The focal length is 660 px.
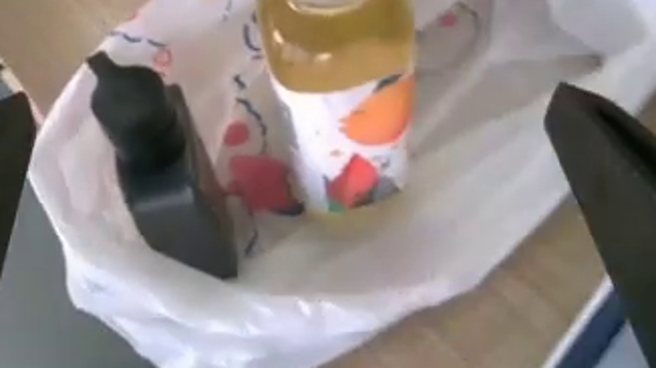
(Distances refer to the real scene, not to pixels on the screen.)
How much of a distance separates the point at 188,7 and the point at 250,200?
0.113m

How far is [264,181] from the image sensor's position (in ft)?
1.187

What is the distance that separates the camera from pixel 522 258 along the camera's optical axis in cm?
35.7

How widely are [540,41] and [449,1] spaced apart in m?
0.058

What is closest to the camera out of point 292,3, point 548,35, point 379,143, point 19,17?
point 292,3

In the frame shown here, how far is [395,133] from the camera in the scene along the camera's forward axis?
302 mm

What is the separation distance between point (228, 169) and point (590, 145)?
0.265 m

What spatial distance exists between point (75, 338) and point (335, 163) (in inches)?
35.79

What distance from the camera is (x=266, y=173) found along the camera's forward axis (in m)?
0.362

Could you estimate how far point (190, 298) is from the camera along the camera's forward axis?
0.293 metres

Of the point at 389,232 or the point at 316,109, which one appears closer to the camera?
the point at 316,109

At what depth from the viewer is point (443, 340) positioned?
1.111ft

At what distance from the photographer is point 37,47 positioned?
18.77 inches

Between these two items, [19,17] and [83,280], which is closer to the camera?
[83,280]

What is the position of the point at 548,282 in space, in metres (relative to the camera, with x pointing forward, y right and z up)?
(0.350, 0.108, -0.049)

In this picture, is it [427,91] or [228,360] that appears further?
[427,91]

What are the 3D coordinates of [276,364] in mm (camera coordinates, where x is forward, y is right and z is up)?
(318, -25, -86)

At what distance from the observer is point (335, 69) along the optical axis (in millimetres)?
253

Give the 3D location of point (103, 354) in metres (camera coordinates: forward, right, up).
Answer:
(1.048, -0.366, -0.279)

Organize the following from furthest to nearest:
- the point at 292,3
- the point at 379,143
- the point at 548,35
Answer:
1. the point at 548,35
2. the point at 379,143
3. the point at 292,3

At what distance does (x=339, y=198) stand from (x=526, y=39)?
157 millimetres

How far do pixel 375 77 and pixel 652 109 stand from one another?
0.221 metres

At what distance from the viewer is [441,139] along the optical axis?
381 mm
